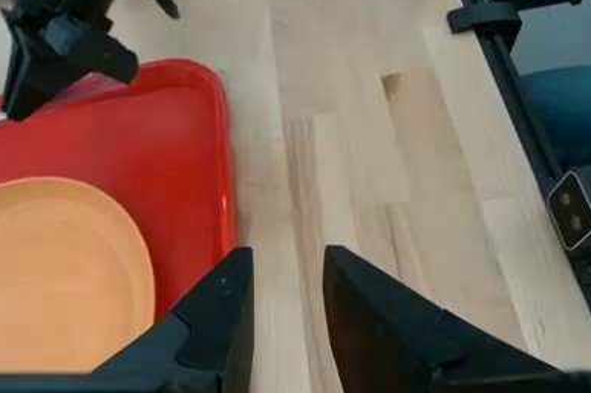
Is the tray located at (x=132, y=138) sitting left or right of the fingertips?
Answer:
Left, that's it.
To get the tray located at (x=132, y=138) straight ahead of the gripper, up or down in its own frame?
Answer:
You'd move down.
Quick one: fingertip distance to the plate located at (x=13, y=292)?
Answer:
37 cm, roughly.
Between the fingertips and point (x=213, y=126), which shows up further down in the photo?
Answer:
The fingertips are further down in the photo.
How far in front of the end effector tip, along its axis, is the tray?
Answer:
The tray is 36 cm ahead.
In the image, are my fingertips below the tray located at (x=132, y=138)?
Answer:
Yes.
